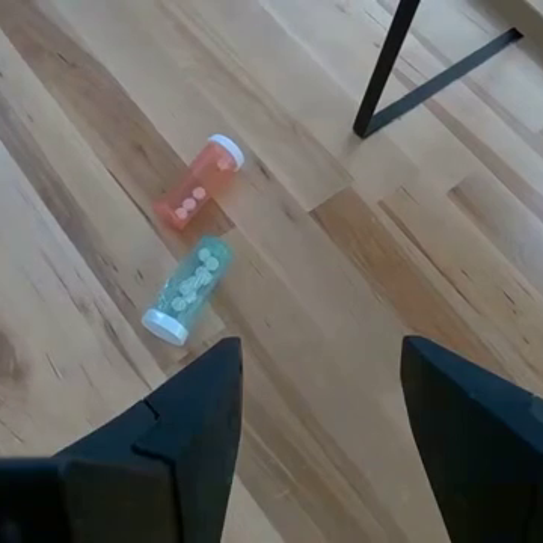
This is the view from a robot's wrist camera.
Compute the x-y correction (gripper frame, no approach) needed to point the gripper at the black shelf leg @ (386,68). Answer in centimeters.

Right by 5.1 cm, then up by 6.9 cm

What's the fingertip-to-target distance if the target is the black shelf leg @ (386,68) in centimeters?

Approx. 23.8 cm

